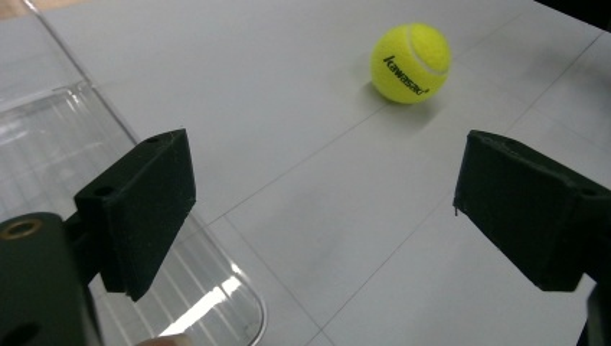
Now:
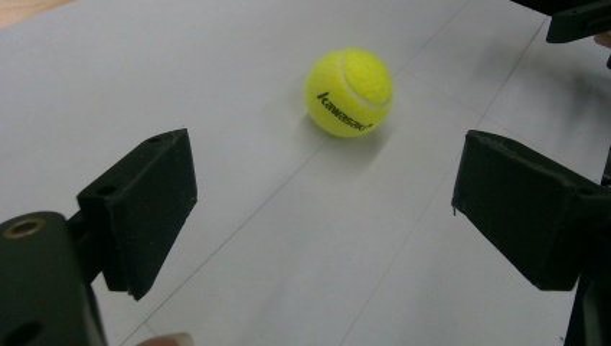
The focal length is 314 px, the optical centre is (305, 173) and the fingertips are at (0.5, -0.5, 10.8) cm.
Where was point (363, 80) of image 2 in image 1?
[426, 47]
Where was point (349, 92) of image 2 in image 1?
[413, 56]
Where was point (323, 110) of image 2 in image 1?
[387, 72]
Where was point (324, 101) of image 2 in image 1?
[390, 64]
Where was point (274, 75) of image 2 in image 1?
[340, 50]
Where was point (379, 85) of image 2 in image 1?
[440, 54]
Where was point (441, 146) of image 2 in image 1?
[488, 124]
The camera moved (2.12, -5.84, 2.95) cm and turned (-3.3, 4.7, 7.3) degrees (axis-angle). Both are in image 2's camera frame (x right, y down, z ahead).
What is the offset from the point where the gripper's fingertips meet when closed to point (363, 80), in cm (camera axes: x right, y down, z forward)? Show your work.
Match in image 1: (426, 47)
Lens distortion: small
Without the rotation = (426, 47) rotated by (3.3, -4.7, -7.3) degrees = (382, 16)
Shift in y = 16 − 80 = -64 px
Pixels from centre = 16 − 173 = -157 px
Depth = (focal length × move down − pixels from centre × move ahead) / shift = (314 × (-5.84) − (-157) × 2.95) / (-64) = (-1833.76 − (-463.15)) / (-64) = -1370.61 / (-64) = 21.4 cm
Right of the camera = (x − centre x) × depth / focal length = (363 − 305) × 21.4 / 314 = 4.0 cm
Down from the camera = (y − centre y) × depth / focal length = (80 − 173) × 21.4 / 314 = -6.3 cm
Offset = (right, down, depth) − fingertips = (4.0, -6.3, 21.4) − (0.5, -0.5, 10.8) = (3.5, -5.8, 10.6) cm
If I closed now, would that point be between the fingertips? no
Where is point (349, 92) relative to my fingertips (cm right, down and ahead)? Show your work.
Match in image 1: (413, 56)
Lens distortion: small
Without the rotation = (413, 56) rotated by (3.3, -4.7, -7.3) degrees = (371, 27)
Shift in y = 27 − 92 = -65 px
Pixels from centre = 27 − 173 = -146 px
Depth = (focal length × move down − pixels from centre × move ahead) / shift = (314 × (-5.84) − (-146) × 2.95) / (-65) = (-1833.76 − (-430.7)) / (-65) = -1403.06 / (-65) = 21.6 cm
Right of the camera = (x − centre x) × depth / focal length = (349 − 305) × 21.6 / 314 = 3.0 cm
Down from the camera = (y − centre y) × depth / focal length = (92 − 173) × 21.6 / 314 = -5.6 cm
Offset = (right, down, depth) − fingertips = (3.0, -5.6, 21.6) − (0.5, -0.5, 10.8) = (2.5, -5.1, 10.8) cm
If I closed now, would that point be between the fingertips? no
